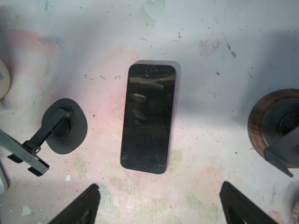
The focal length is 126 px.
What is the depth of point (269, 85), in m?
0.17
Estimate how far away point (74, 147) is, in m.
0.21
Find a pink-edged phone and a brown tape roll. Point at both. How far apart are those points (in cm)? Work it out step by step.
Pink-edged phone: pixel (148, 118), depth: about 18.2 cm
Brown tape roll: pixel (255, 125), depth: about 16.3 cm
Offset across the image: about 13.9 cm
Depth offset = 18.2 - 16.3 = 1.9 cm
Straight-line distance = sqrt(offset across the image^2 + depth offset^2) = sqrt(13.9^2 + 1.9^2) = 14.0 cm
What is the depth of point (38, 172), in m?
0.17
